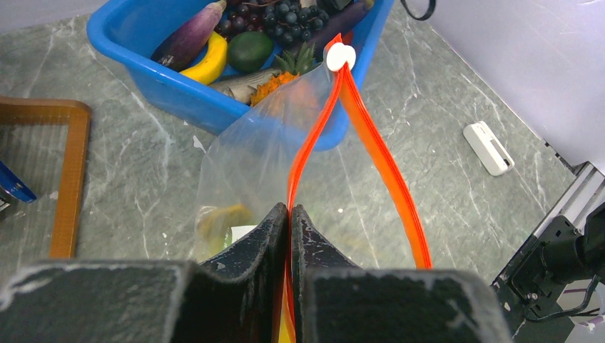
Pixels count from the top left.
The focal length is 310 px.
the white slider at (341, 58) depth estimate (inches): 6.8
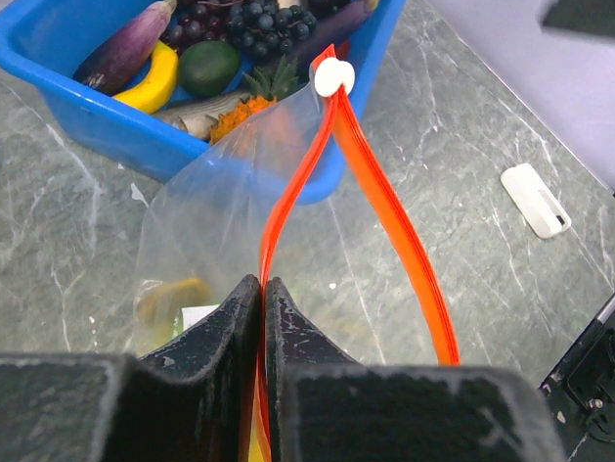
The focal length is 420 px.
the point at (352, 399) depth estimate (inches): 1.3
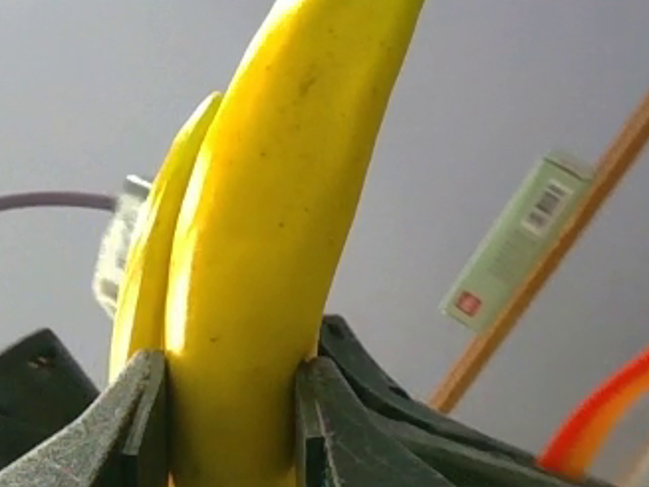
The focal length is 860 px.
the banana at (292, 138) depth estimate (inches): 5.0
